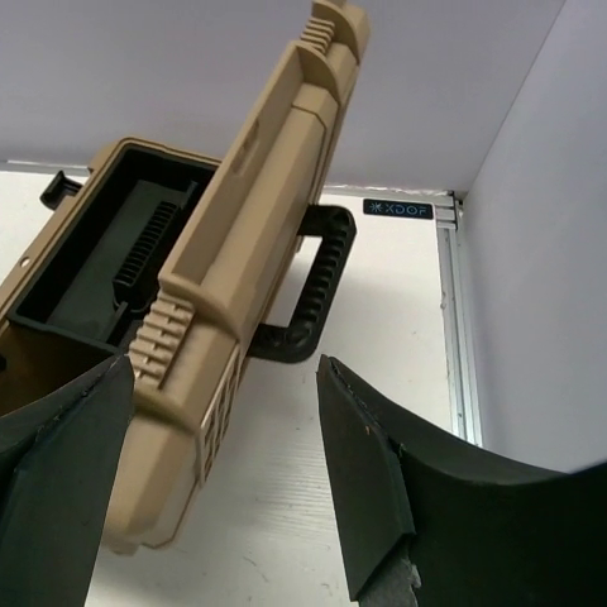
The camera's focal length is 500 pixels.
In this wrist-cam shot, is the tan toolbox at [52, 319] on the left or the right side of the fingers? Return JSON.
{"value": "left"}
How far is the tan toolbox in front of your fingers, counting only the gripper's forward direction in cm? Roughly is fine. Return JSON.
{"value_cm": 25}
